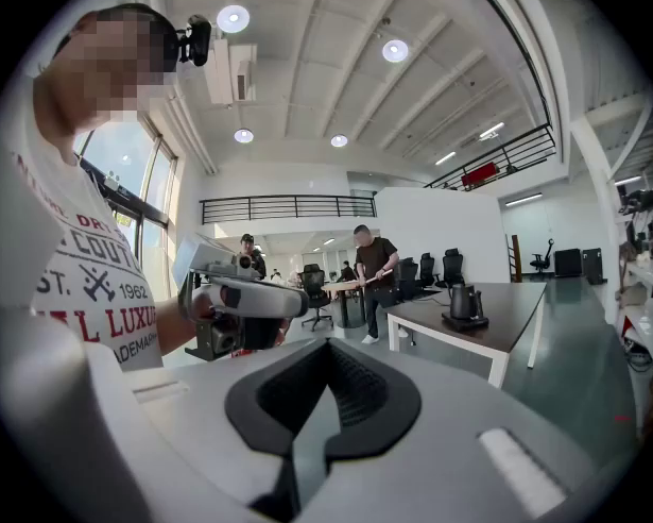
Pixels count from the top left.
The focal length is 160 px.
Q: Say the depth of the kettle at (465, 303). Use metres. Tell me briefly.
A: Roughly 0.53 metres from the viewpoint.
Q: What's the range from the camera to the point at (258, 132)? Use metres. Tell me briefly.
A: 4.03 metres.
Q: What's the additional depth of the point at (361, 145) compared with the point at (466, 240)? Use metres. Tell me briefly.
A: Approximately 2.82 metres.
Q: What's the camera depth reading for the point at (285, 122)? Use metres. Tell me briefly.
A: The camera is 3.87 metres from the point at (285, 122).
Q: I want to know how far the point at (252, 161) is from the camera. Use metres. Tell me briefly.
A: The camera is 4.30 metres from the point at (252, 161).
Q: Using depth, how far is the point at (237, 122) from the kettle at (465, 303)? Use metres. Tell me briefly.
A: Best guess: 5.91 metres.
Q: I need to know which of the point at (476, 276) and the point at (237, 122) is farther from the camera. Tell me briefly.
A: It's the point at (237, 122).
